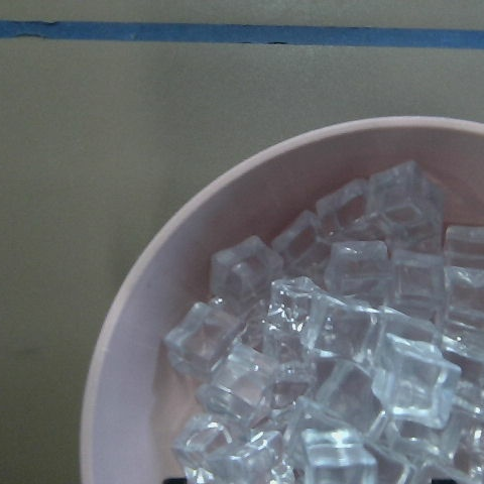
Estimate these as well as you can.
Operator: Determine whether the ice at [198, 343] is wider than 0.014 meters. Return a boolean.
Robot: True
